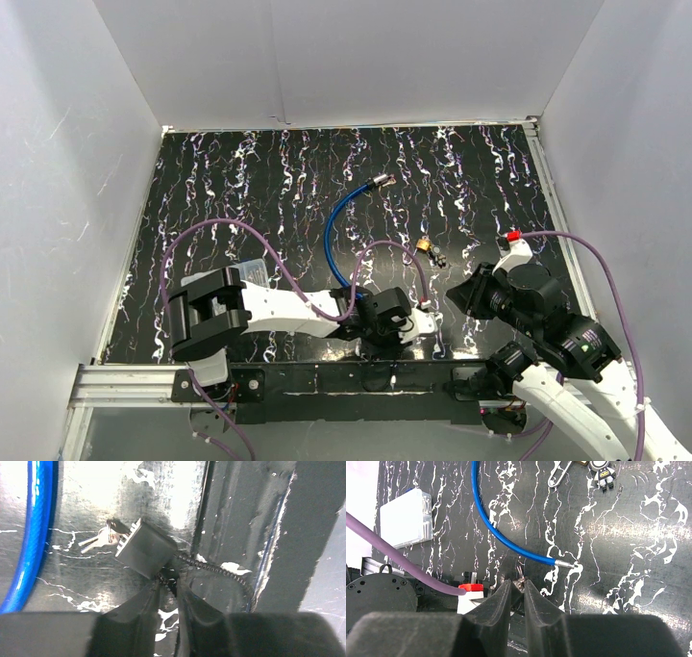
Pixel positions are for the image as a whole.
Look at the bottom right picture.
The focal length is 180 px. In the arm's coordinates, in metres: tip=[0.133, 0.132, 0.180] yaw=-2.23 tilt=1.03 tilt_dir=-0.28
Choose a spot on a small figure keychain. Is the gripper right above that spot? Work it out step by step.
Small figure keychain: at (603, 471)
Where the gripper would land: (567, 575)
Error right in the picture ≈ 0.062 m
Error up in the picture ≈ 0.154 m
Picture right, in the arm's axes = (cos(yaw), sin(yaw)) = (cos(-2.23), sin(-2.23)) = (-0.612, -0.790)
Picture up, in the arm's axes = (-sin(yaw), cos(yaw)) = (0.790, -0.612)
Move = error right · picture right + error up · picture up = 0.062 · (-0.612, -0.790) + 0.154 · (0.790, -0.612) = (0.084, -0.143) m
Goal = tip + move = (0.133, 0.132) + (0.084, -0.143) = (0.217, -0.011) m
Distance to move = √(0.084² + (-0.143)²) = 0.166 m
Lined up (within 0.02 m)? 0.166 ≥ 0.02, so no
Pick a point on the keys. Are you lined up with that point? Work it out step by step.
Keys: at (520, 572)
Where the gripper would land: (567, 575)
Error right in the picture ≈ -0.088 m
Error up in the picture ≈ 0.005 m
Picture right, in the arm's axes = (cos(yaw), sin(yaw)) = (cos(-2.23), sin(-2.23)) = (-0.612, -0.790)
Picture up, in the arm's axes = (-sin(yaw), cos(yaw)) = (0.790, -0.612)
Move = error right · picture right + error up · picture up = -0.088 · (-0.612, -0.790) + 0.005 · (0.790, -0.612) = (0.058, 0.066) m
Goal = tip + move = (0.133, 0.132) + (0.058, 0.066) = (0.191, 0.198) m
Distance to move = √(0.058² + 0.066²) = 0.088 m
Lined up (within 0.02 m)? 0.088 ≥ 0.02, so no
